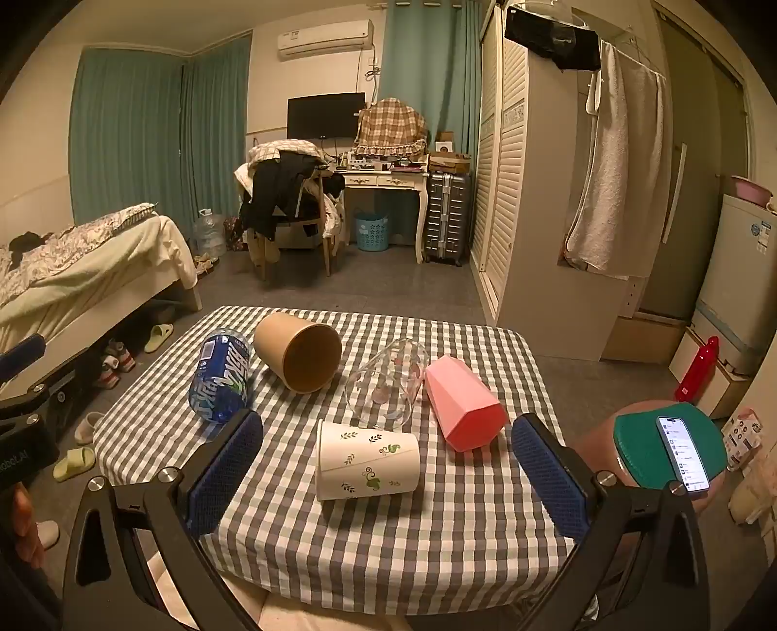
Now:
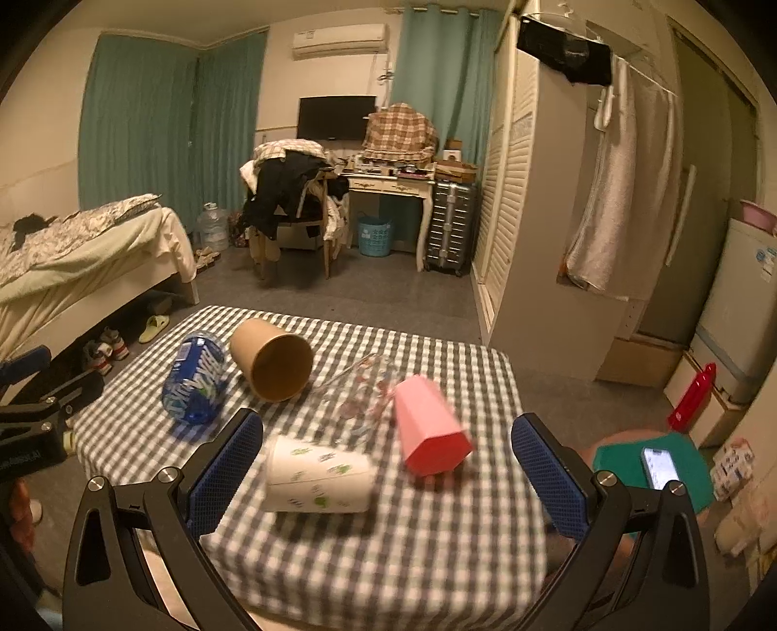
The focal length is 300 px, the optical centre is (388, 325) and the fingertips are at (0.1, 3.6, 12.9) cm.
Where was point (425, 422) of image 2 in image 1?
[463, 398]
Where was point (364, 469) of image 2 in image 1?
[412, 447]
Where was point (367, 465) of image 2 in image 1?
[415, 443]
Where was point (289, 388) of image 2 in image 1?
[320, 378]
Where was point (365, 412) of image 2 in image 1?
[397, 397]
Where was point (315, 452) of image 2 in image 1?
[363, 434]
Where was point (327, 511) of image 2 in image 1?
[379, 493]
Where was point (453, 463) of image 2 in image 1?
[491, 436]
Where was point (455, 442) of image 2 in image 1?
[493, 415]
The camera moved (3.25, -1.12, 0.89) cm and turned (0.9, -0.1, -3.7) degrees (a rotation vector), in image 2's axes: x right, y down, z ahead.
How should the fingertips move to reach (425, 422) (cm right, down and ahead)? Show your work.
Same point in image 1: (463, 398)
Lens distortion: small
With the camera's turn undone = (463, 398) rotated by (-0.9, 0.1, 3.7) degrees = (459, 408)
Shift in x = 459 − 425 = 34 px
Pixels from centre = 459 − 388 = 71 px
Depth = (focal length × move right − pixels from centre × move ahead) / shift = (300 × 3.25 − 71 × 0.89) / 34 = (975 − 63.19) / 34 = 911.81 / 34 = 26.8 cm
Right of the camera ≈ 3.5 cm
Down from the camera ≈ 9.0 cm
From the fingertips = (right, down, depth) − fingertips = (3.5, 9.0, 26.8) − (0.1, 3.6, 12.9) = (3.4, 5.4, 13.9) cm
Is that point where the fingertips would close? no
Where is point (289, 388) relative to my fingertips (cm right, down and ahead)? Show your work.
Same point in image 1: (320, 378)
Lens distortion: too large to triangulate
Estimated depth ≈ 35.5 cm
Right of the camera ≈ -12.3 cm
Down from the camera ≈ 7.8 cm
From the fingertips = (right, down, depth) − fingertips = (-12.3, 7.8, 35.5) − (0.1, 3.6, 12.9) = (-12.4, 4.2, 22.6) cm
Is that point where the fingertips would close? no
